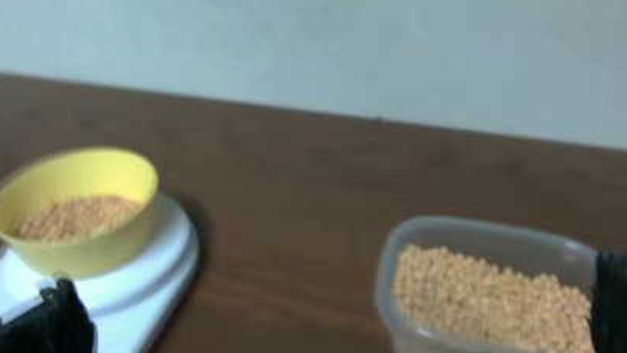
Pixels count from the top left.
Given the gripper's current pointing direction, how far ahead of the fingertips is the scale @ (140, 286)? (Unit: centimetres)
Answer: 21.3 centimetres in the pointing direction.
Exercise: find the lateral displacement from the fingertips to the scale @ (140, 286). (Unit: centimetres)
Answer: 13.3 centimetres left.
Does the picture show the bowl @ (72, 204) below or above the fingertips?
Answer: In the picture, the bowl @ (72, 204) is above the fingertips.
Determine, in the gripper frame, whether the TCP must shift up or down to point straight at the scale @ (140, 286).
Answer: It's down.
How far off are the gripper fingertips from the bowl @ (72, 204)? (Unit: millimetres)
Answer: 379 millimetres away.
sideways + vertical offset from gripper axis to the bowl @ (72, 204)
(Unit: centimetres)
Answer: Move the gripper 20.8 centimetres left and 15.1 centimetres down.
